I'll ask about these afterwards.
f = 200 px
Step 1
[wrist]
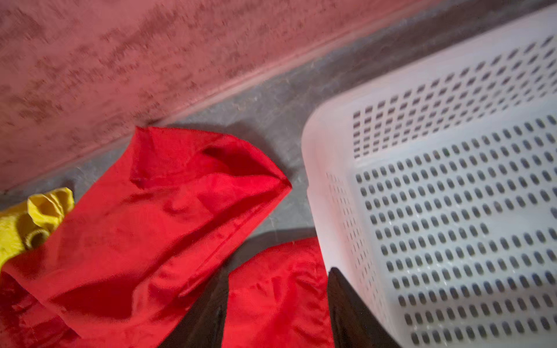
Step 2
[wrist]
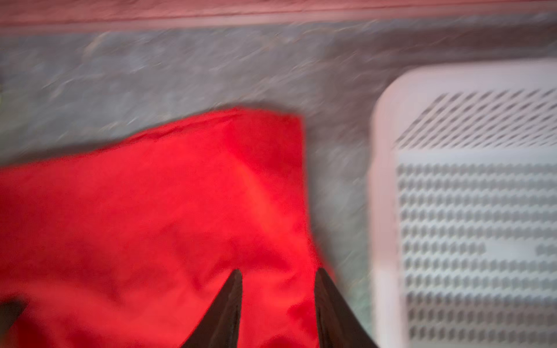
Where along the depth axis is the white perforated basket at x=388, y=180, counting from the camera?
12.8 cm
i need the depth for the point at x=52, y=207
24.1 cm
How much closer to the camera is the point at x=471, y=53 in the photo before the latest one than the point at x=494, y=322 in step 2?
5.8 cm
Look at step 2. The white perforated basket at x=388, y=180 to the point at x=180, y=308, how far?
23.9 cm
